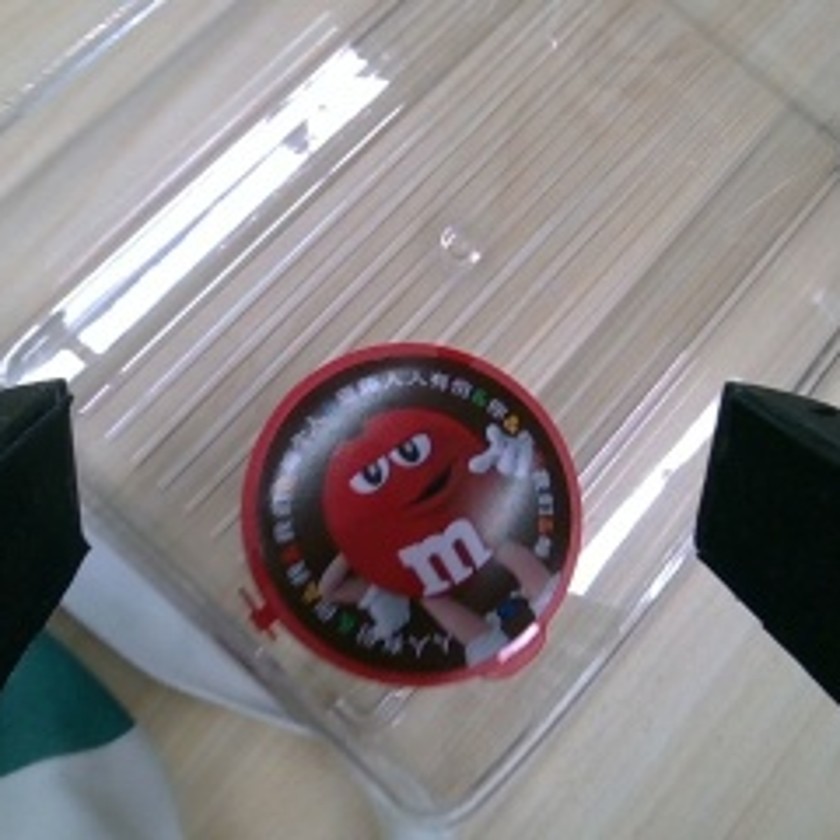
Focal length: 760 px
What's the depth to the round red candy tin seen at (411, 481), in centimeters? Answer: roughly 14 centimeters
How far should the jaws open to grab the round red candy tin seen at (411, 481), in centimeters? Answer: roughly 6 centimeters
